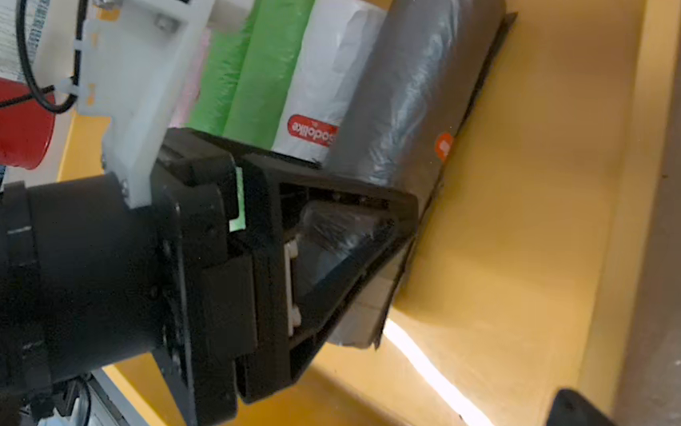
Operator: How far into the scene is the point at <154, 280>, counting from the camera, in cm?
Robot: About 15.9 centimeters
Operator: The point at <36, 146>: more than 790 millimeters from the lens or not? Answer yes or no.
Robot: No
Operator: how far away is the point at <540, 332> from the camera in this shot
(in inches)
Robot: About 9.0 inches
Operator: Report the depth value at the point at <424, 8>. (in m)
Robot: About 0.220 meters
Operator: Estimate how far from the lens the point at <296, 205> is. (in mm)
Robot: About 170 millimeters
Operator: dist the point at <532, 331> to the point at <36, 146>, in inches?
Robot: About 21.6 inches
